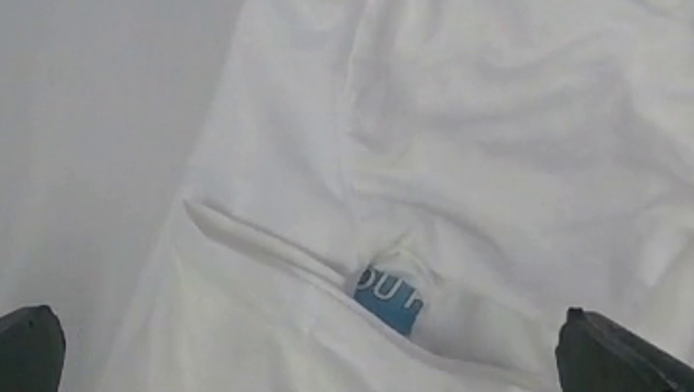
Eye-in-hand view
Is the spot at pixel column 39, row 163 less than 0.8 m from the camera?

Yes

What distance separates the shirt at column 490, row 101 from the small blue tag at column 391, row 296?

0.099 m

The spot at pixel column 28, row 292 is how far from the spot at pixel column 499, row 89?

0.256 m

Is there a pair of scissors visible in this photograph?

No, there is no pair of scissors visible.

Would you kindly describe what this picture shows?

White fabric with an opening lies on a pale surface, a blue item with white lettering shows partly at the opening, and two dark gripper fingers appear at the lower edges.

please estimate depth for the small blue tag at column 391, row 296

0.363 m

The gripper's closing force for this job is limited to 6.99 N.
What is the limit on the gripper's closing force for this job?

The gripper's closing force is limited to 6.99 N.

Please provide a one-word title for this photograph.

Fabric

